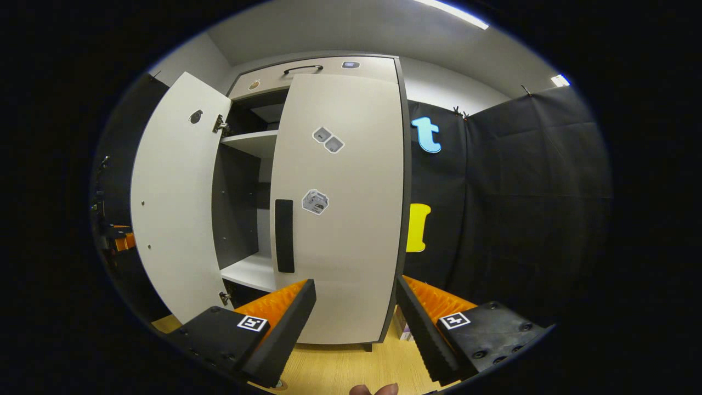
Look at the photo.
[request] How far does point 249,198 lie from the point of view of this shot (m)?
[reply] That's 0.600 m.
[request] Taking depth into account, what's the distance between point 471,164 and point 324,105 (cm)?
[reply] approx 102.1 cm
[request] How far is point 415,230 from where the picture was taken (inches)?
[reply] I'd estimate 36.5 in.
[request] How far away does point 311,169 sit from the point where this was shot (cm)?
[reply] It's 31.7 cm away.
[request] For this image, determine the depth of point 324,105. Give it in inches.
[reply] Depth: 12.4 in.
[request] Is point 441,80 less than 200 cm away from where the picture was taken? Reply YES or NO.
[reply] YES
